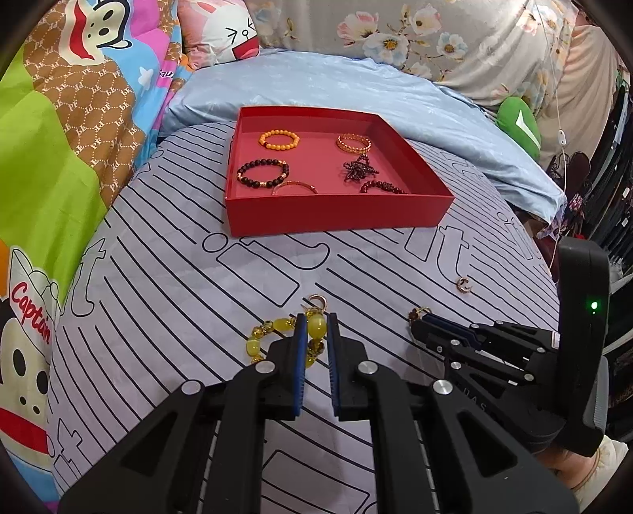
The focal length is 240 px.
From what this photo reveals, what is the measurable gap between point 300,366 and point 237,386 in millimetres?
24

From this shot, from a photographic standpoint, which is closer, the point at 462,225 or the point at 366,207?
the point at 366,207

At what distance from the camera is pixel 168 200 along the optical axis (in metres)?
0.242

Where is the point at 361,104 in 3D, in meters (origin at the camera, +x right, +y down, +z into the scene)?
(0.099, -0.331, 0.447)

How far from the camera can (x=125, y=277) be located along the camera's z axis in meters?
0.178

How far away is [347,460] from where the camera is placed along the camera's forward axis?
12.6 centimetres

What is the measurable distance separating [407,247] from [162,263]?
0.816ft

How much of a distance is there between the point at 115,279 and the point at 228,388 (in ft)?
0.663

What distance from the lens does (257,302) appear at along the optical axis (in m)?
0.191

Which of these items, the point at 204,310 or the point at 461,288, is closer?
the point at 204,310

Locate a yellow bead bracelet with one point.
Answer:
[273,335]

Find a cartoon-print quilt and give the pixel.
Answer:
[59, 157]

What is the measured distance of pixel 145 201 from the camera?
0.237 m

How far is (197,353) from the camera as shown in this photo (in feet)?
0.517

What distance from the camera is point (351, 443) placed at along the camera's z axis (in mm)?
134

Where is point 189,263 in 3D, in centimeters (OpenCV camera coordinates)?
(-11.5, 0.6, 20.1)

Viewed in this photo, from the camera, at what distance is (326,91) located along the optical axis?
1.542 ft

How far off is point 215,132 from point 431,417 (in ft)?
1.473

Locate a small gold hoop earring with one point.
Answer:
[316,303]

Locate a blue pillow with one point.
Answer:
(336, 87)

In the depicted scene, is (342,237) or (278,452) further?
(342,237)

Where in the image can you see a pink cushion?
(218, 31)

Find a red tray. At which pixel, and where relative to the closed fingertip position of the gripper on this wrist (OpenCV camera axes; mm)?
(336, 213), offset (20, -76, 96)
